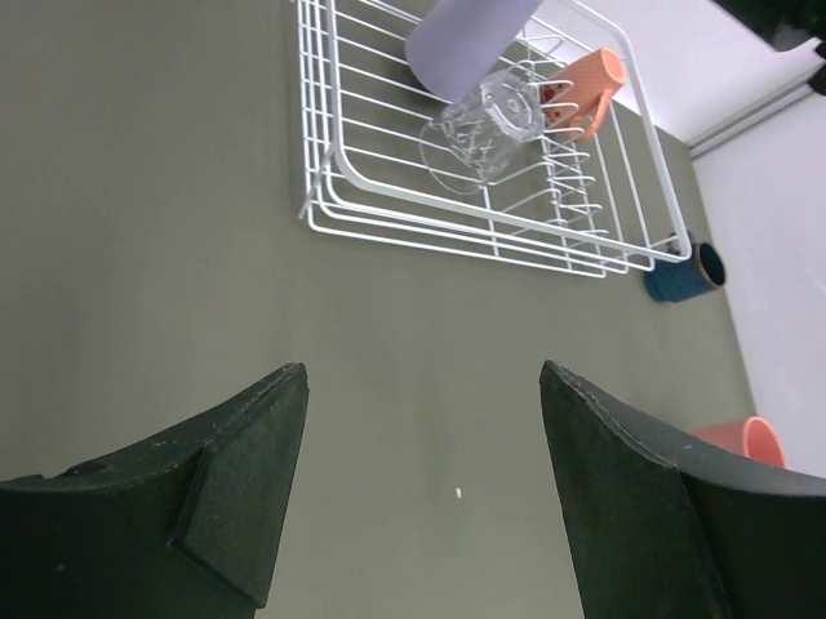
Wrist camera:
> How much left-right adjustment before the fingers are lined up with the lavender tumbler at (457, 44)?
I'd say 3.0 centimeters right.
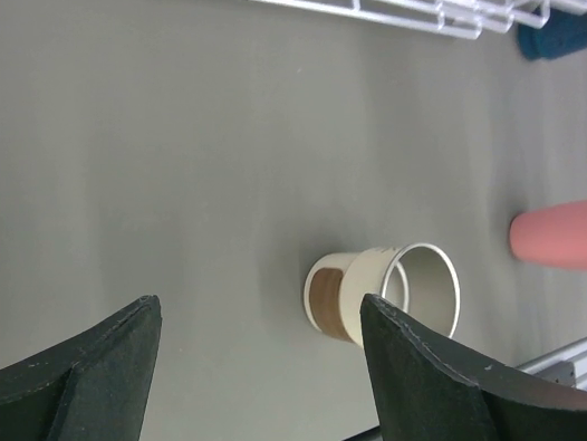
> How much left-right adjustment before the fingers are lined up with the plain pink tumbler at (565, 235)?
I'd say 30.5 centimeters right.
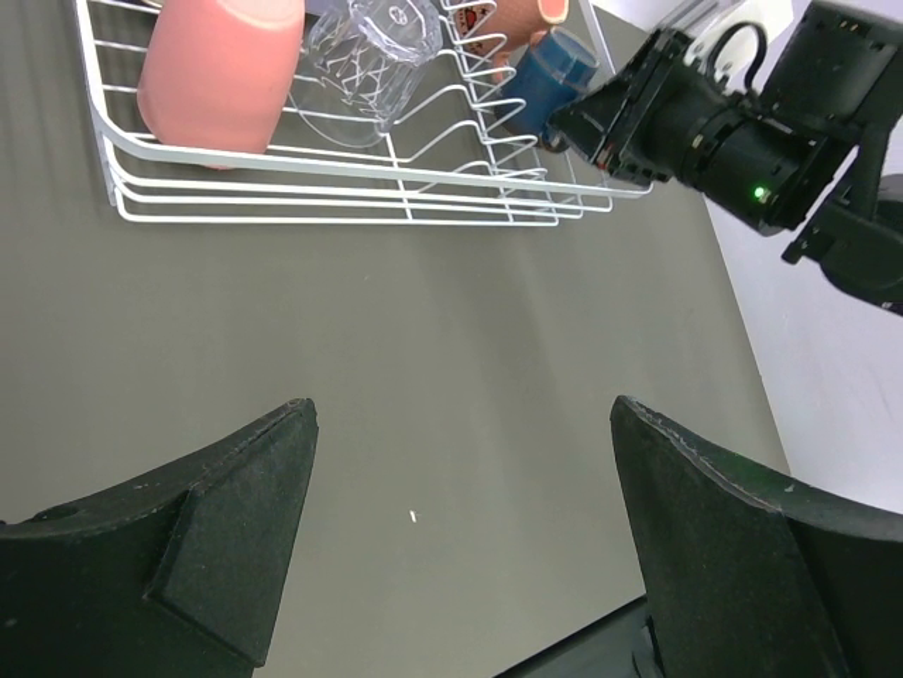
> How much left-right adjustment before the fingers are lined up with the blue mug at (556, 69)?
I'd say 7.4 centimeters right.
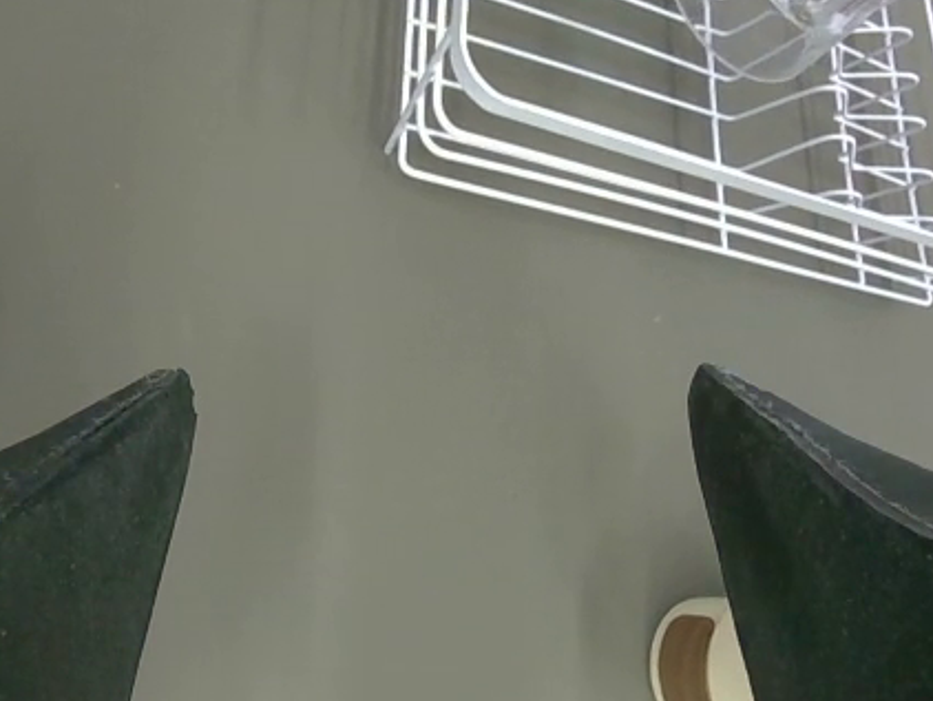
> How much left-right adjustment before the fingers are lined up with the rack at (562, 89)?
I'd say 6.7 centimeters right.
